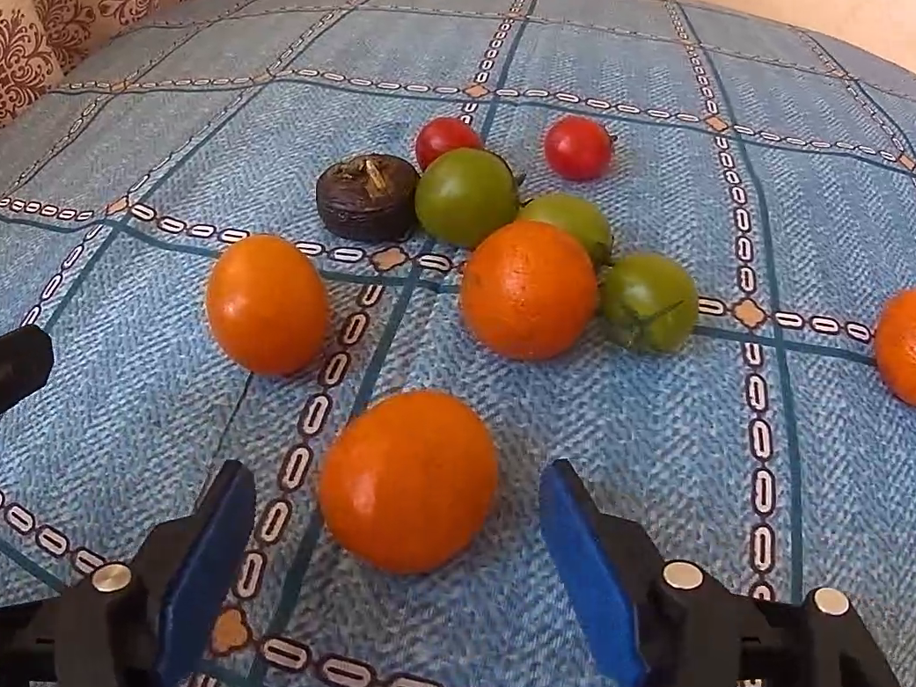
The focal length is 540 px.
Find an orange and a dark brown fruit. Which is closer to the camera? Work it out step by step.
Orange: at (410, 470), depth ≈ 10.6 cm
Dark brown fruit: at (366, 192), depth ≈ 18.0 cm
Depths: 10.6 < 18.0
Closer: orange
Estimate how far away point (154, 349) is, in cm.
17.0
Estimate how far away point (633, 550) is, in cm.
7.9
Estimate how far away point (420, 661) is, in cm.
10.4
